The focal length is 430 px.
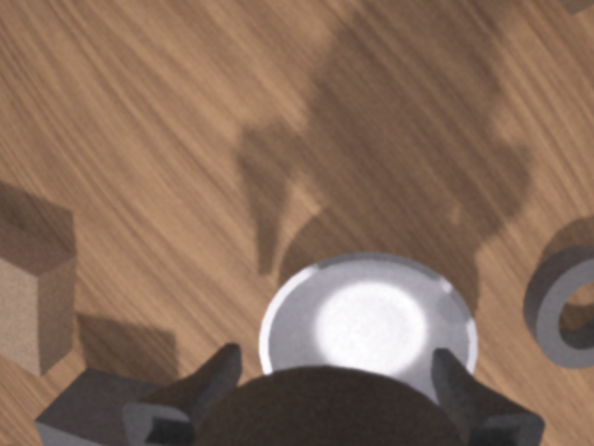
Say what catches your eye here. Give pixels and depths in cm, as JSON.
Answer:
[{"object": "bowl", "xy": [368, 319], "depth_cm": 17.6}, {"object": "box", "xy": [12, 291], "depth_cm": 17.3}]

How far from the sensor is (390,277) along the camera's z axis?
0.17m

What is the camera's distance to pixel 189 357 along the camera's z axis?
7.90 inches

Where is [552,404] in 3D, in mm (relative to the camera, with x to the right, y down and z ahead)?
(127, 91, 175)

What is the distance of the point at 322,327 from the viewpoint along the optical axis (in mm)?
180

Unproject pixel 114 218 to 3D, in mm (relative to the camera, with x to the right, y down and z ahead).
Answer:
(-86, -3, 190)

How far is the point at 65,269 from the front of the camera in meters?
0.19

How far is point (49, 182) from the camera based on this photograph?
193mm

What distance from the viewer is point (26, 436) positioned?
24.9 centimetres

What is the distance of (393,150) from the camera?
6.37 inches

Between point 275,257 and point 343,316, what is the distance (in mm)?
38

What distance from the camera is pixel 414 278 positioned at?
0.16 m
